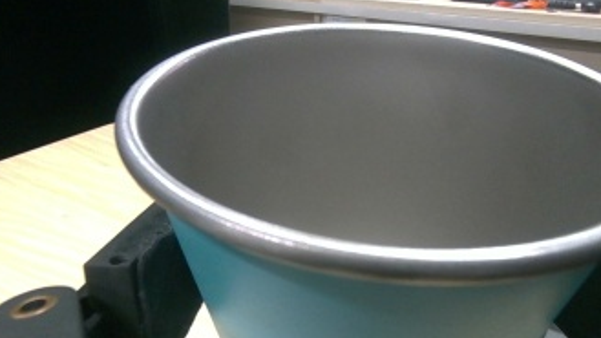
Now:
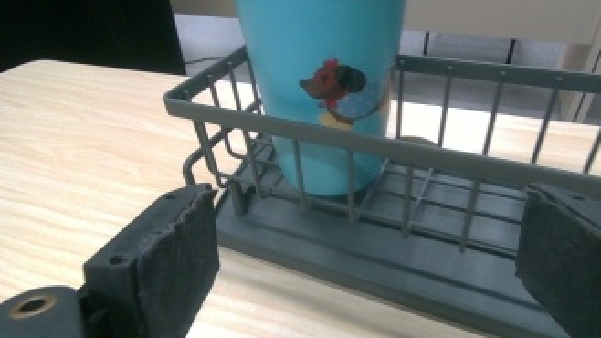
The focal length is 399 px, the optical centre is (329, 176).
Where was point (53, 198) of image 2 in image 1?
hidden
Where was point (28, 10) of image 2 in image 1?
[111, 69]
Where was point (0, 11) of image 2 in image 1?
[89, 69]
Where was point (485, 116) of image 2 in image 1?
hidden
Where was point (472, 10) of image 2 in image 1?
hidden
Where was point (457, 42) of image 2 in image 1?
hidden
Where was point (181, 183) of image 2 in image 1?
hidden
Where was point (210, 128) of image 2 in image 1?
hidden
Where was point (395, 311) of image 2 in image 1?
out of view
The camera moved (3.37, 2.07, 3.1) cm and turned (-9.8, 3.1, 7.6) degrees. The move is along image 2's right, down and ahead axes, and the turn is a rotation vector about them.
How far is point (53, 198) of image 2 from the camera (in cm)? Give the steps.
Same point in image 1: hidden, so can't triangulate
Estimated depth ≈ 30.8 cm
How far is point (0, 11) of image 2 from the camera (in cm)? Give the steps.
Same point in image 1: (89, 69)
Lens distortion: small
Without the rotation = (89, 69) rotated by (9.8, -3.1, -7.6) degrees = (25, 25)
Disparity in x = 25 - 0 = 25 px
Pixels from centre = 25 - 329 = -304 px
Depth = (focal length * move right - pixels from centre * move ahead) / disparity = (399 * 3.37 - (-304) * 3.1) / 25 = (1344.63 - (-942.4)) / 25 = 2287.03 / 25 = 91.5 cm
